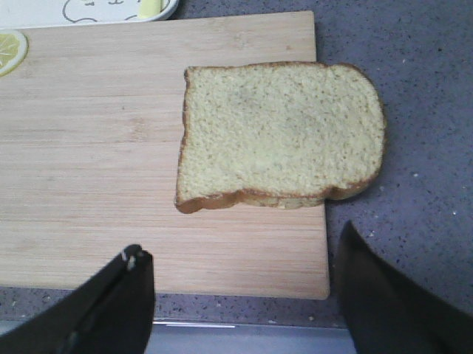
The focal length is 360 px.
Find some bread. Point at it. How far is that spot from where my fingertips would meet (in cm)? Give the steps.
Where the fingertips would meet: at (243, 268), depth ≈ 11.7 cm
Bread: at (286, 134), depth ≈ 25.1 cm
Ahead = object depth − fingertip depth = 25.1 − 11.7 = 13.4 cm
Right of the fingertips ≈ 3.3 cm
Down from the fingertips ≈ -5.5 cm
Straight-line distance = √(ahead² + right² + down²) = √(13.4² + 3.3² + (-5.5)²) = 14.9 cm
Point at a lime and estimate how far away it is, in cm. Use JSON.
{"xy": [13, 43], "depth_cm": 34.6}
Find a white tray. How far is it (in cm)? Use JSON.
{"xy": [18, 14], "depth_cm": 39.2}
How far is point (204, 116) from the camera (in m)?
0.27
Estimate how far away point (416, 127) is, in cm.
27.9
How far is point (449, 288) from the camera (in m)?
0.23
